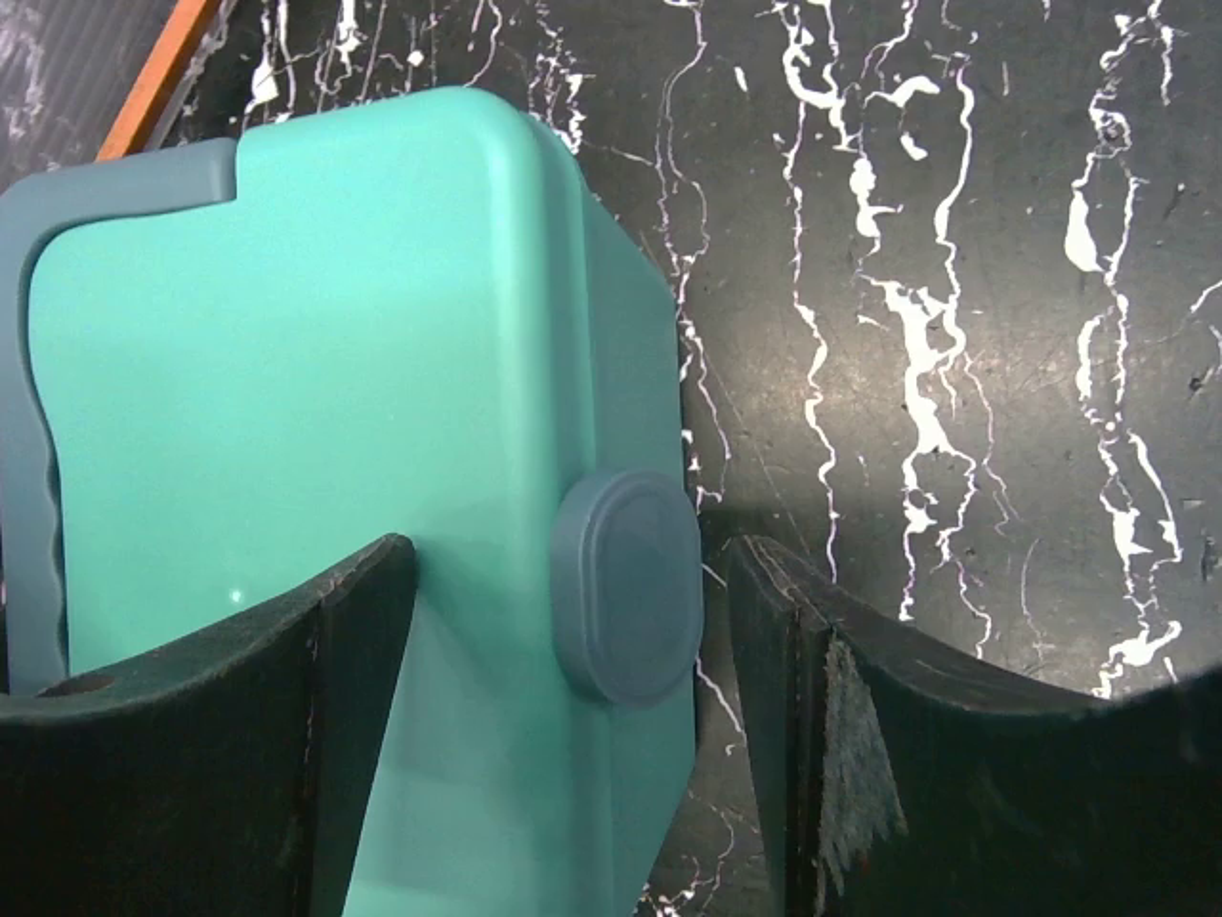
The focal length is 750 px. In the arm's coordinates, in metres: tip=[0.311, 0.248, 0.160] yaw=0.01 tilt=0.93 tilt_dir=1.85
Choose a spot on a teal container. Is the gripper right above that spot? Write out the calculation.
Teal container: pixel (401, 333)
Spot straight below the gripper: (571, 550)
Gap right in the picture ≈ -0.035 m
Gap up in the picture ≈ 0.043 m
Picture right, in the arm's axes = (cos(yaw), sin(yaw)) = (cos(0.01), sin(0.01)) = (1.000, 0.010)
Picture up, in the arm's axes = (-sin(yaw), cos(yaw)) = (-0.010, 1.000)
Move = gap right · picture right + gap up · picture up = -0.035 · (1.000, 0.010) + 0.043 · (-0.010, 1.000) = (-0.035, 0.043) m
New position = tip + move = (0.311, 0.248) + (-0.035, 0.043) = (0.276, 0.291) m
Length of the move = √((-0.035)² + 0.043²) = 0.055 m
Lined up (within 0.02 m)? 0.055 ≥ 0.02, so no
